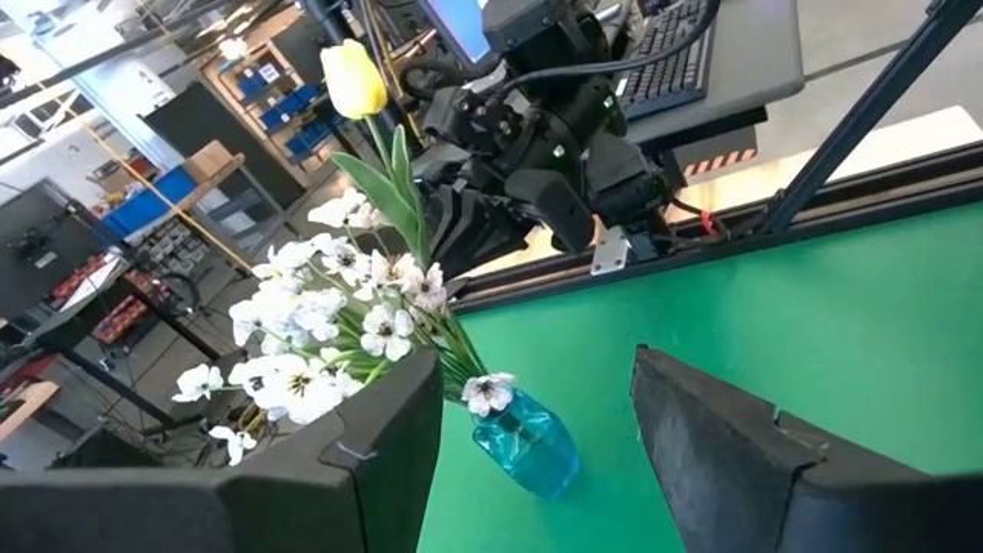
The physical width of the yellow tulip @ (354, 79) comes out to 3.5 cm.
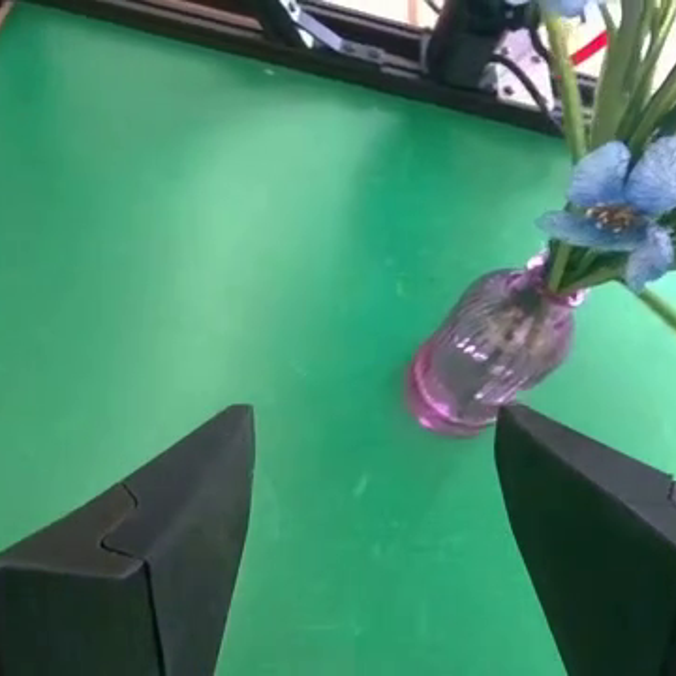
The physical width of the pink vase @ (496, 346) comes out to 5.4 cm.
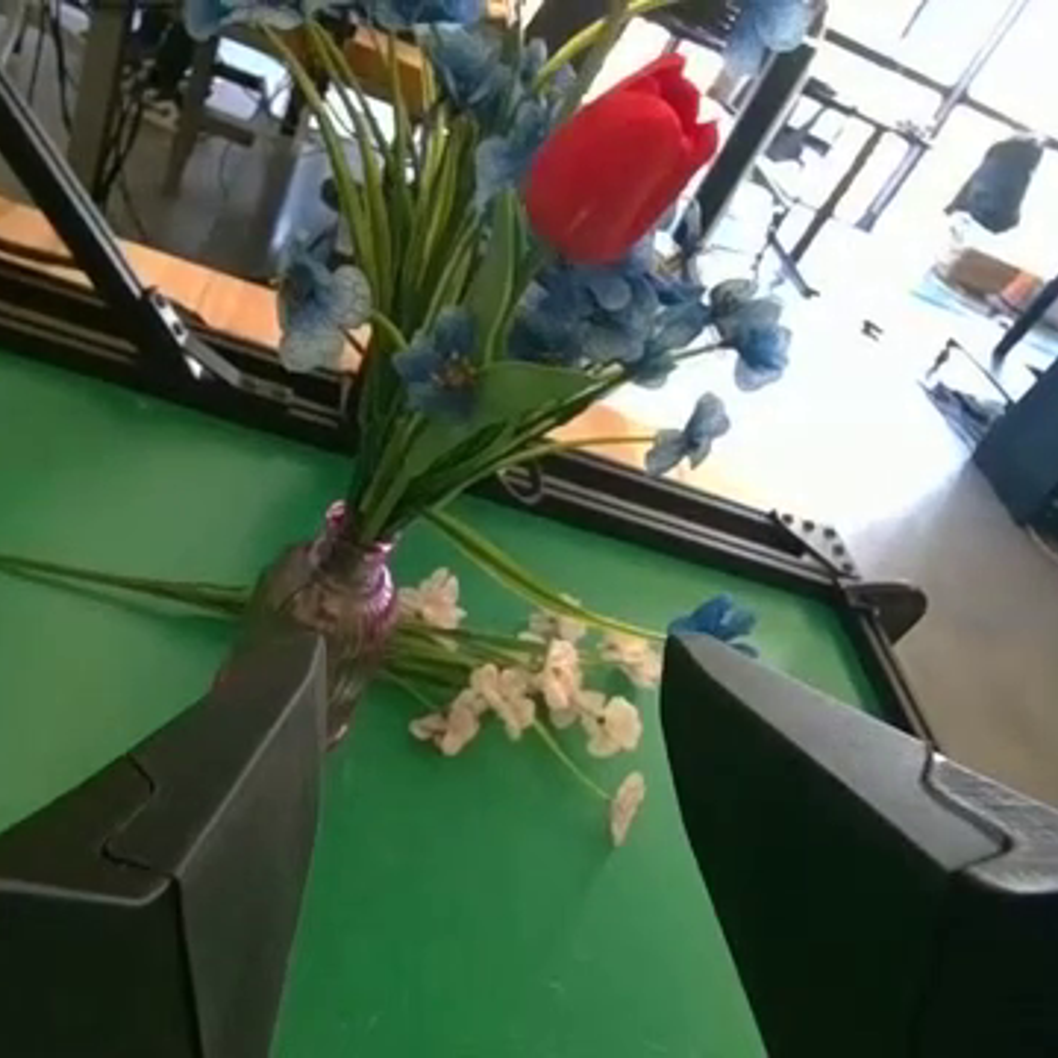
The physical width of the red tulip @ (618, 163) comes out to 2.9 cm.
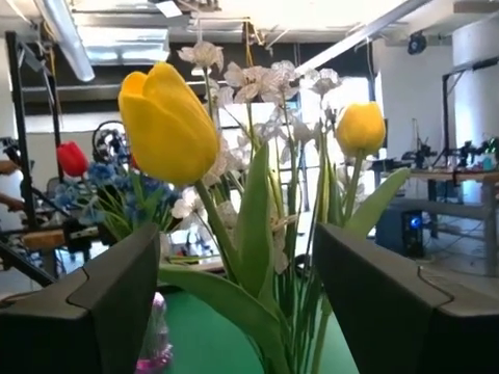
The physical width of the yellow bud @ (360, 123) comes out to 3.4 cm.
